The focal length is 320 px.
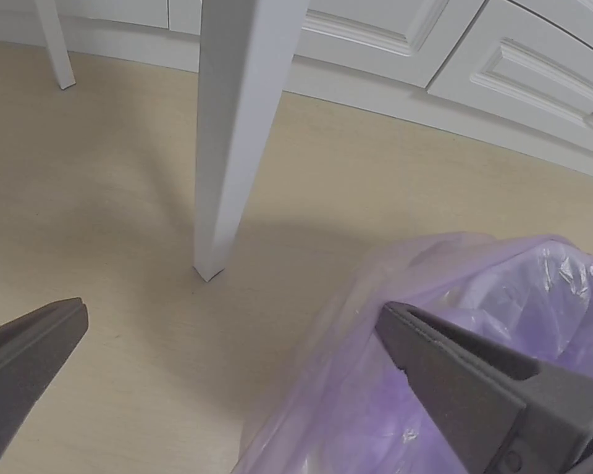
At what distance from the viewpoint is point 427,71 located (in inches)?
16.55

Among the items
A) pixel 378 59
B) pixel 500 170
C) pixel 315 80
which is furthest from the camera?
pixel 500 170

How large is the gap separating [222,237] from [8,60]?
0.538 metres

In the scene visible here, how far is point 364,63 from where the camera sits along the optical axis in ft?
1.356

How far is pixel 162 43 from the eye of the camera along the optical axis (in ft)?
1.273

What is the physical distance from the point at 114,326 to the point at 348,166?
36.8cm

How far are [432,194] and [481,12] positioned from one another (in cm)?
26.8

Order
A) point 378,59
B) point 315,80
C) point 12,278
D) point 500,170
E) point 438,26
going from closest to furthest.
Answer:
point 12,278
point 438,26
point 378,59
point 315,80
point 500,170

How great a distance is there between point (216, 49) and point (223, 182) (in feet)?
0.240

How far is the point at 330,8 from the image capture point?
33.4 cm

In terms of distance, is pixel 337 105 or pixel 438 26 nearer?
pixel 438 26

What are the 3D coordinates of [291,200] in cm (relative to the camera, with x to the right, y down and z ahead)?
(-0.6, -4.7, 42.0)

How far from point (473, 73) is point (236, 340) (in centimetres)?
47.9

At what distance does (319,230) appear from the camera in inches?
16.38

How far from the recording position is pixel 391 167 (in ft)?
1.599

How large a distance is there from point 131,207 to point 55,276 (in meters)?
0.121

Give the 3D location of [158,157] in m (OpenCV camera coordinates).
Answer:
(-0.180, -0.099, 0.384)

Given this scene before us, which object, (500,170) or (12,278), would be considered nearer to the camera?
(12,278)

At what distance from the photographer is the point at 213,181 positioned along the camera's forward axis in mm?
156

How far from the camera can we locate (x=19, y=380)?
0.192ft

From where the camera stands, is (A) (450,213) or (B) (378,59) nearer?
(B) (378,59)

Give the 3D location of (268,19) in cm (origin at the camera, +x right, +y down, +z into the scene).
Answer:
(-0.6, -5.8, 7.3)

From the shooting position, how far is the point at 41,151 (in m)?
0.333
